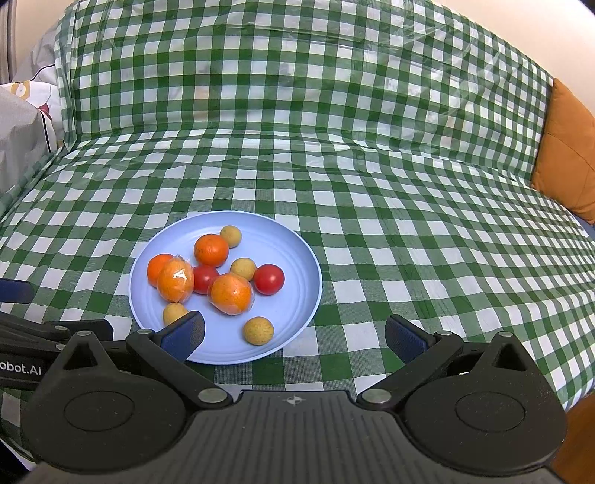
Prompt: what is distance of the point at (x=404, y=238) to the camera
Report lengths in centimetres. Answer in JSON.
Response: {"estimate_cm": 39.1}

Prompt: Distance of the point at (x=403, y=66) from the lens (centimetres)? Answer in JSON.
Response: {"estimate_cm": 52.1}

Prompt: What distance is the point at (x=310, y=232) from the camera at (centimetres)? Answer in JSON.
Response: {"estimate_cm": 37.8}

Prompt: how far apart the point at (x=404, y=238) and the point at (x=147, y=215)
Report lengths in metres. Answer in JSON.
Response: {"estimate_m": 0.381}

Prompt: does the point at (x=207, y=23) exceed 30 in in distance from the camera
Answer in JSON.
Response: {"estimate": false}

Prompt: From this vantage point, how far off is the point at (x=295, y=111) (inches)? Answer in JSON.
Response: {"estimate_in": 22.9}

